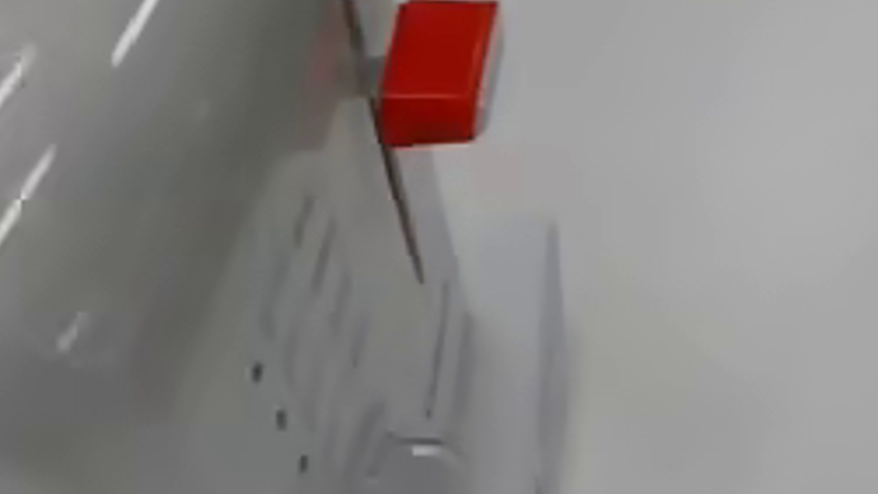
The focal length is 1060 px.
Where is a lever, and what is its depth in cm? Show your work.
Pixel: (435, 71)
Endpoints: (379, 73), (491, 73)
Span in pixels = 491 - 379 = 112 px
Real span ≈ 2.2 cm
Depth = focal length * real span / span in pixels = 1060 * 2.2 / 112 = 20.8 cm
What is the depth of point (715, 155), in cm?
47.0
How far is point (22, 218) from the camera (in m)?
0.13
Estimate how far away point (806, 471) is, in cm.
36.9
